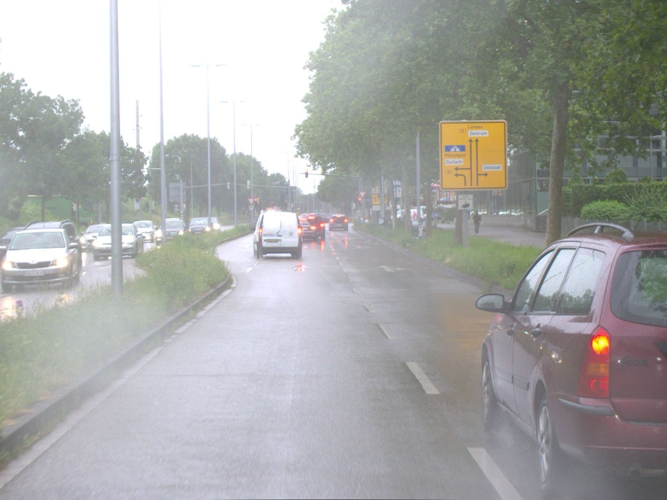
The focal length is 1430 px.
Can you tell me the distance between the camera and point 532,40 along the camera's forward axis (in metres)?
37.0

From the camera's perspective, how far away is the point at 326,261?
2181 inches

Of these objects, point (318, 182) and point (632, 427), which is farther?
point (318, 182)

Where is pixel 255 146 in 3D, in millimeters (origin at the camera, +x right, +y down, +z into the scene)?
(-3023, -3982, 55132)

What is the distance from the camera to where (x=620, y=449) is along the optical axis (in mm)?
6568

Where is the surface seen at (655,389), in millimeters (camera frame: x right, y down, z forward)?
(1479, 634, 6557)

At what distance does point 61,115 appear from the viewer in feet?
248

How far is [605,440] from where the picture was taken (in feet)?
21.3

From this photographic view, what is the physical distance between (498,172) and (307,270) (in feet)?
27.2

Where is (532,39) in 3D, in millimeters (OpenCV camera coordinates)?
(5159, -5422, 37060)

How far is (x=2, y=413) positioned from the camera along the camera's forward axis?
900 centimetres

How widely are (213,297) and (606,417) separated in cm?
1873

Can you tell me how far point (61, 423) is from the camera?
10.3 meters

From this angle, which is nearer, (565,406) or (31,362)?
(565,406)

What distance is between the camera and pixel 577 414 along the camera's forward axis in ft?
21.9

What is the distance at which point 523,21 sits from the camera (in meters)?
37.2

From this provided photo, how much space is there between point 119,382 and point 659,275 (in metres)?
7.60

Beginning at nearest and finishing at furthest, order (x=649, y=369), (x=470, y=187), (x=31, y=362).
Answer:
(x=649, y=369)
(x=31, y=362)
(x=470, y=187)

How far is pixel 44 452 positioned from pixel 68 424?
1201 millimetres

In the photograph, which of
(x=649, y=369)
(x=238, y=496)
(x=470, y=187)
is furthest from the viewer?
(x=470, y=187)

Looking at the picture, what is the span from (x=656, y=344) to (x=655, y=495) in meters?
0.73

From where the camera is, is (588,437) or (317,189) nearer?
(588,437)

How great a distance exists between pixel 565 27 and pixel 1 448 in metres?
23.8
